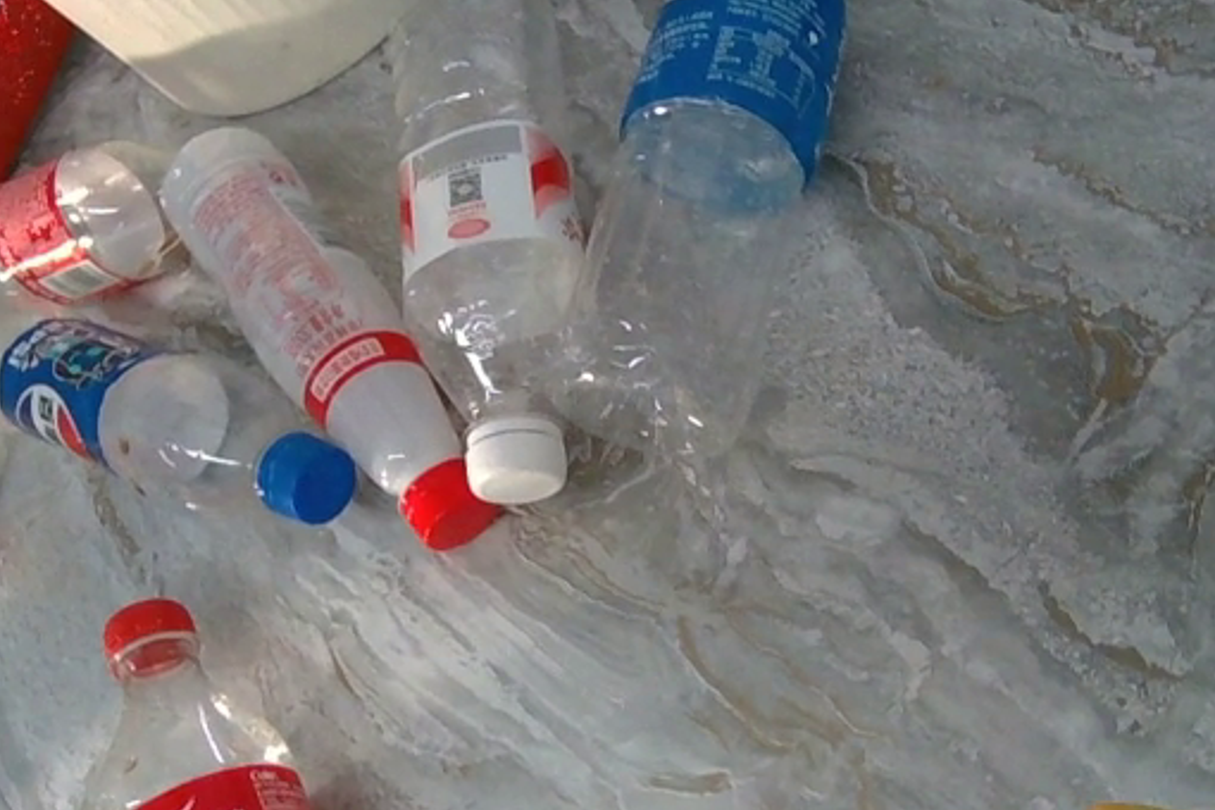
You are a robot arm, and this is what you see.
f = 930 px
Judging from the image, how far is the white cap at (518, 458) from the red cap at (439, 503)? 1.4 inches.
How broad is the red cap at (439, 503)? 0.9 inches.
Does the width of the blue cap at (306, 475) exceed 0.7 inches? (yes/no) Yes.
